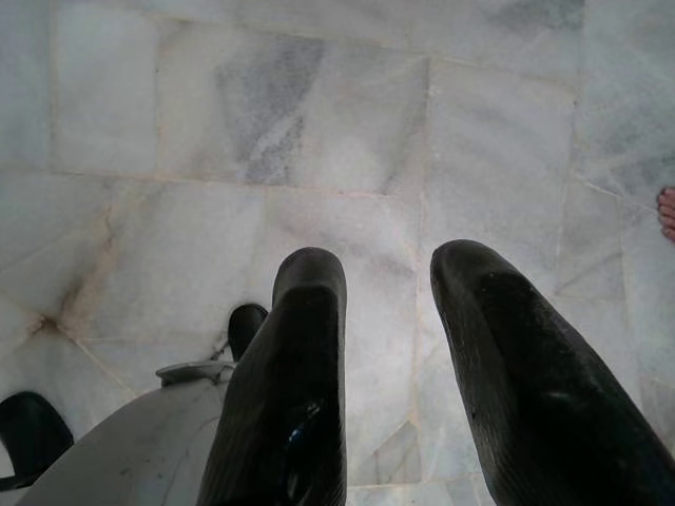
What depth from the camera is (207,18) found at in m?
0.652

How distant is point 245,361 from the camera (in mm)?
71

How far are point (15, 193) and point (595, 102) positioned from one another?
947 millimetres

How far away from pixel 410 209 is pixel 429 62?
248 mm

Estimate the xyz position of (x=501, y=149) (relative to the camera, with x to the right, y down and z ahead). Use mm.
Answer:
(280, -164, 701)

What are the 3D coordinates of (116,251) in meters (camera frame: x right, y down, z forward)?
(-0.319, 0.006, 0.617)

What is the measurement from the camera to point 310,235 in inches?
25.65

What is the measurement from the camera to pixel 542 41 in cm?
73.0

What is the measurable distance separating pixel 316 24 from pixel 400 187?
292 millimetres

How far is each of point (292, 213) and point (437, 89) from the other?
12.46 inches

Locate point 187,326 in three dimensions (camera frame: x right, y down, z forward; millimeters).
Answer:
(-217, 117, 623)

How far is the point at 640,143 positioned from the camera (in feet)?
2.430

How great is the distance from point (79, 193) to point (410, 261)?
50.7 centimetres

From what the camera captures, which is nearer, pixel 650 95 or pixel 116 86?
pixel 116 86

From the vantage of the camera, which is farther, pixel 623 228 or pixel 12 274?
pixel 623 228

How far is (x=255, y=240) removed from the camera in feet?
2.104

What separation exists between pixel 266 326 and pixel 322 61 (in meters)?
0.670

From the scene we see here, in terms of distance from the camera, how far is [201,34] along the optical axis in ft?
2.133

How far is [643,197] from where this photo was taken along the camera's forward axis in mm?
734

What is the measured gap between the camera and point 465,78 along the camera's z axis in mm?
700

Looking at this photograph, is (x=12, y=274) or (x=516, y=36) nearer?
(x=12, y=274)
